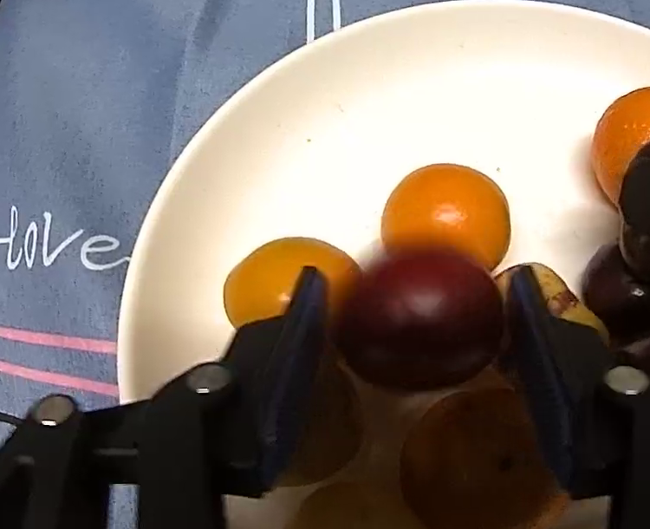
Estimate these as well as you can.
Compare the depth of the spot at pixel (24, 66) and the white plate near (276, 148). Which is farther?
the spot at pixel (24, 66)
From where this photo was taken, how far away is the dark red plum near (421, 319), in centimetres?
10.6 cm
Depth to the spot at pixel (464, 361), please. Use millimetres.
108 mm
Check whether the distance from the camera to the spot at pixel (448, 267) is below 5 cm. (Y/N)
N
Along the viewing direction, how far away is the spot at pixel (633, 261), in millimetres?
132 mm
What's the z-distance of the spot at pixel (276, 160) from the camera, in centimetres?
18.5 cm
